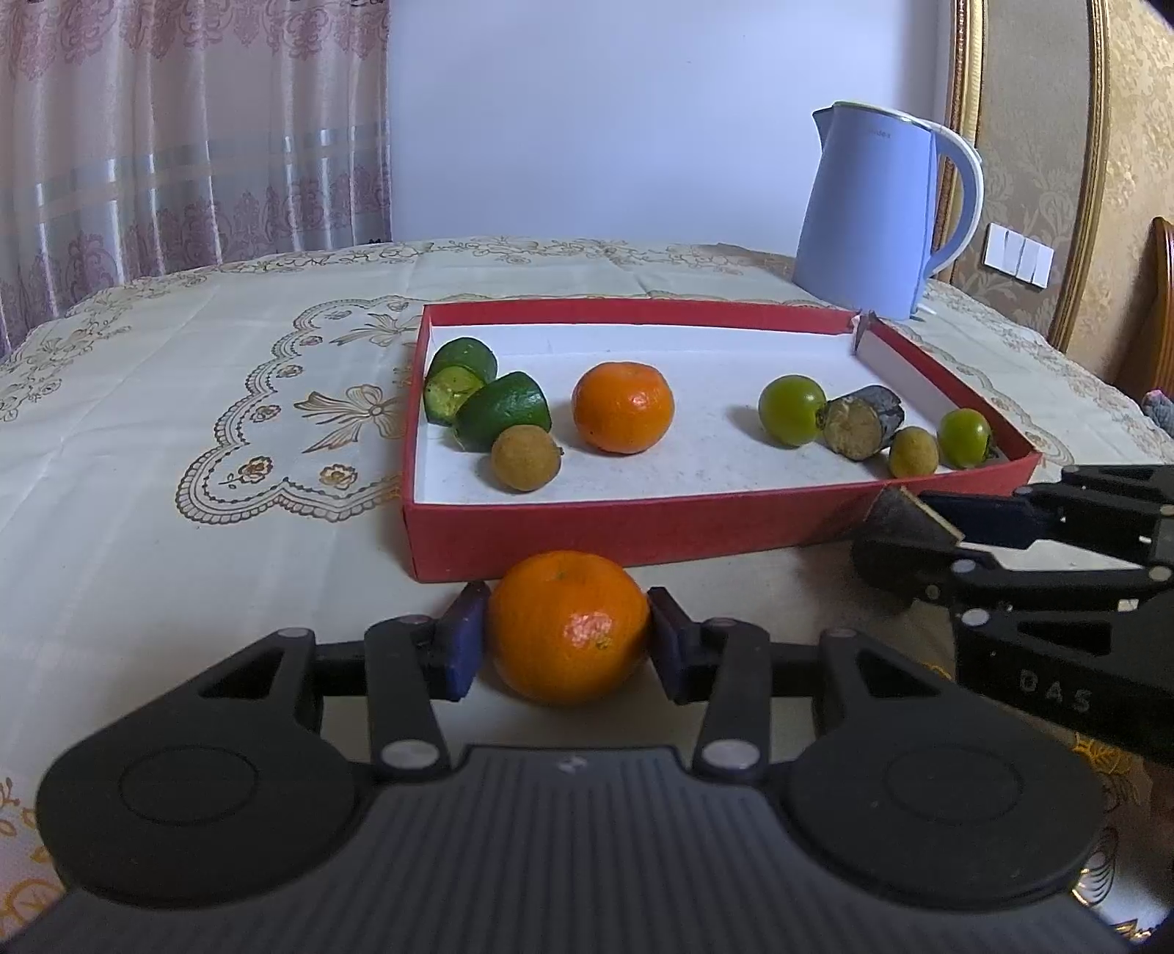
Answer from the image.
Query: Numbering the items starting from the image's left edge, which gets number 1, the pale blue kettle or the orange mandarin at (566, 624)?
Result: the orange mandarin
Query: To set a cup down right next to the pale blue kettle, which side of the image should it go on, right or left?
Result: right
Query: If a ripple spread out evenly in all directions from the camera, which object would it pass second, the pale blue kettle or the orange mandarin at (566, 624)?
Result: the pale blue kettle
Query: For an observer way out past the pale blue kettle and the orange mandarin at (566, 624), facing the camera, which would be the foreground object, the orange mandarin at (566, 624) or the pale blue kettle?
Result: the pale blue kettle
